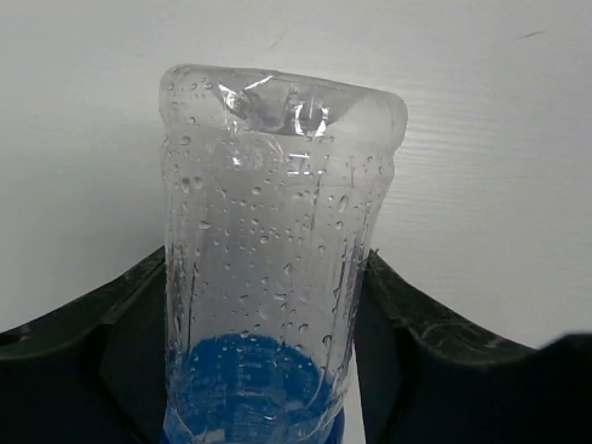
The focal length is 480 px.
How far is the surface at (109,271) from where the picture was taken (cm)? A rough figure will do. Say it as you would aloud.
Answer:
Twenty-five centimetres
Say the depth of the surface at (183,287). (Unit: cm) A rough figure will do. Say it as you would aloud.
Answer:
Fourteen centimetres
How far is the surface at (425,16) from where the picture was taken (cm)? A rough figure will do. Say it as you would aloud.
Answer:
Twenty-six centimetres
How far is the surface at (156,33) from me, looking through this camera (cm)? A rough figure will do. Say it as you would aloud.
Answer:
Twenty-four centimetres
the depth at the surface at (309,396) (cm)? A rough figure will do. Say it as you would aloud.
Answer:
Fourteen centimetres
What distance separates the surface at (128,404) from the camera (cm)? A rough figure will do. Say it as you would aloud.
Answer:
Ten centimetres
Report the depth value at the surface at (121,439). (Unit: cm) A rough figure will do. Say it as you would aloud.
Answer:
Nine centimetres
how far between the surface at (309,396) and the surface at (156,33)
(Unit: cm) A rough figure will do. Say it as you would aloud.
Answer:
Twenty centimetres
